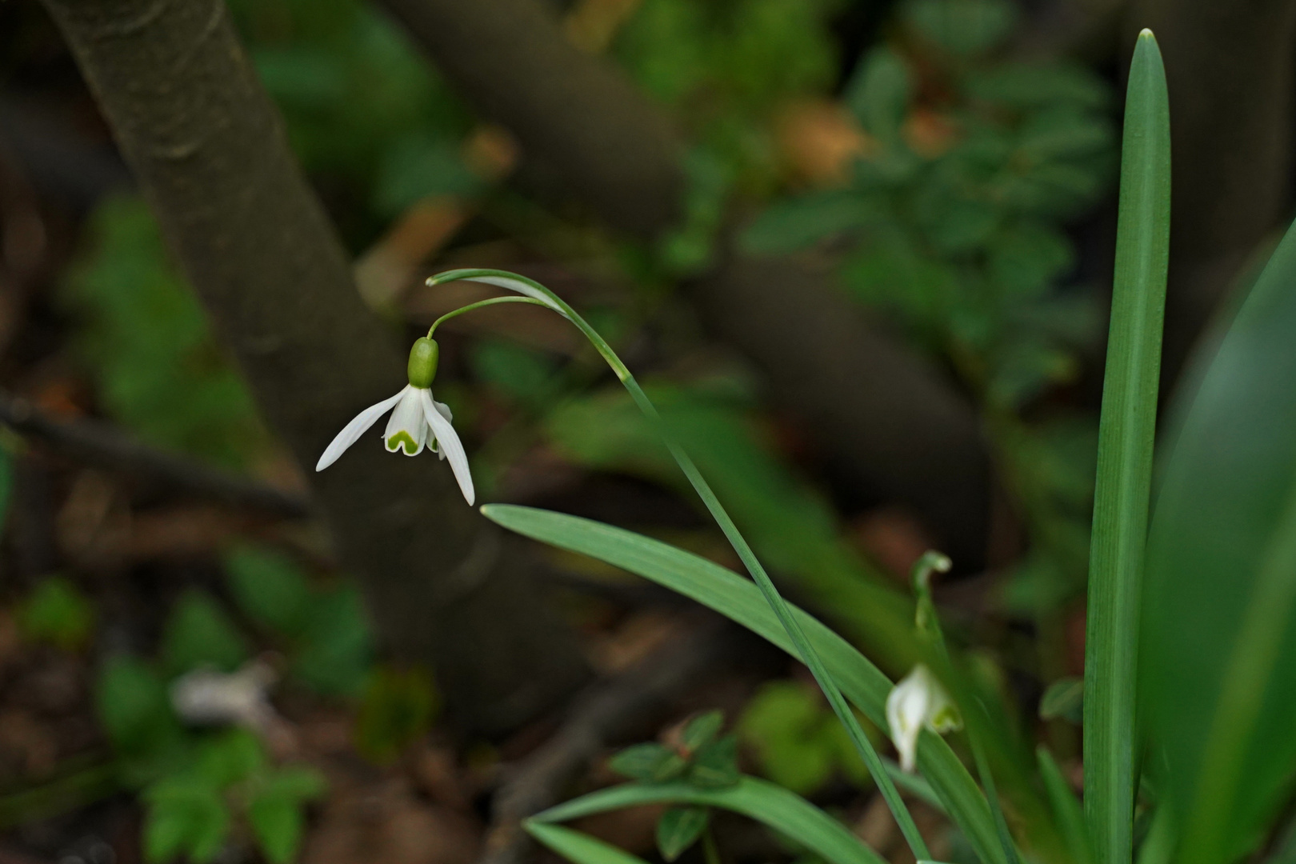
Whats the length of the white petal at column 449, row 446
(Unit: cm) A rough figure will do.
roughly 2 centimeters
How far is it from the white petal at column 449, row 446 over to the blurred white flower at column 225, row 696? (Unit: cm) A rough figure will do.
roughly 17 centimeters
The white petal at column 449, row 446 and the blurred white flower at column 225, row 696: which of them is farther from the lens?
the blurred white flower
